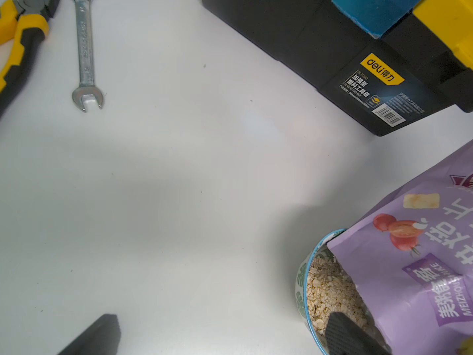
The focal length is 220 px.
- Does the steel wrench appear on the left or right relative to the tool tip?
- left
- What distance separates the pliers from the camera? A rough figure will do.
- 198 mm
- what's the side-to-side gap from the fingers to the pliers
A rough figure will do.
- left: 182 mm
